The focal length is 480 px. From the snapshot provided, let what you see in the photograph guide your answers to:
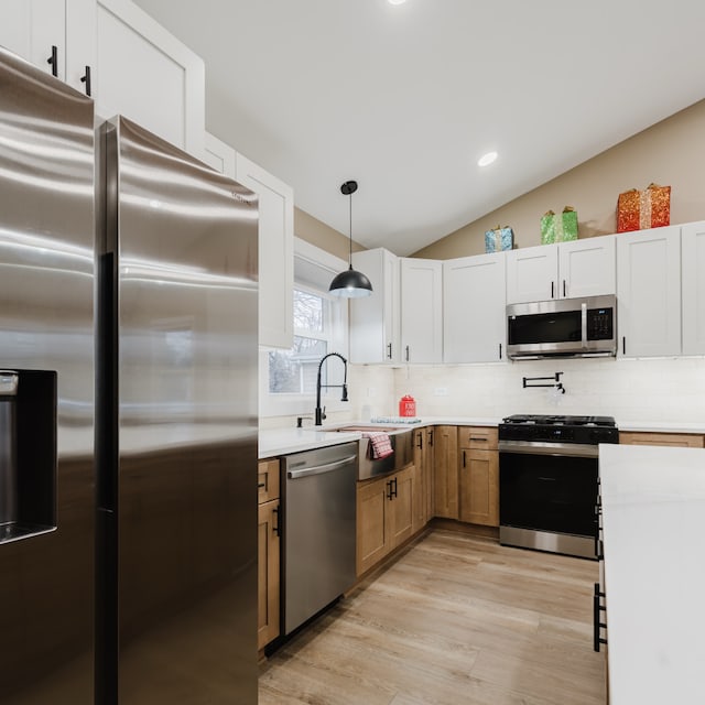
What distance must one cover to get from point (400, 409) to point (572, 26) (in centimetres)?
304

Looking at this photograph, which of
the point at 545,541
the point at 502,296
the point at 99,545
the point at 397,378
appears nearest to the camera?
the point at 99,545

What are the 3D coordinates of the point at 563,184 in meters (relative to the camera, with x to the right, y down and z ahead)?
(1.84, -1.47, 4.21)

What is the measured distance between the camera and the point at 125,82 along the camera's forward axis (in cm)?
148

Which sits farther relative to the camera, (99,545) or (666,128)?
(666,128)

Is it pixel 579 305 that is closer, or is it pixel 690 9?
pixel 690 9

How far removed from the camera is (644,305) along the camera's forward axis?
11.9ft

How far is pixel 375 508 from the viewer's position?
118 inches

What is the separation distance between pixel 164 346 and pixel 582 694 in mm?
2048

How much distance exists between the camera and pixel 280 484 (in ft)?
7.11

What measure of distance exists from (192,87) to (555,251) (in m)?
3.16

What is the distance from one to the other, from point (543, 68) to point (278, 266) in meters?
2.02

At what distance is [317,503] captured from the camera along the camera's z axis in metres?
2.38

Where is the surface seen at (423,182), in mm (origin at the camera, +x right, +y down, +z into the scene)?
(554, -1327, 3762)

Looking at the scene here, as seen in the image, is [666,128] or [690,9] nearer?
[690,9]

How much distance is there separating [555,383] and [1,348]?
408 centimetres

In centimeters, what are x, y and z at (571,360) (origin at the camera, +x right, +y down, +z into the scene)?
(187, 7, 412)

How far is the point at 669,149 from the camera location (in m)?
3.83

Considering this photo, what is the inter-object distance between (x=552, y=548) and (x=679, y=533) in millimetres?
2751

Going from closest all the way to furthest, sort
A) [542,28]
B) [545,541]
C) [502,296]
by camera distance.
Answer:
[542,28] < [545,541] < [502,296]

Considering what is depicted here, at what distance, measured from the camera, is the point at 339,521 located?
254 centimetres

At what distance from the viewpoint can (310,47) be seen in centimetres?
235

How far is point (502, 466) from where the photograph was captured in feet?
12.2
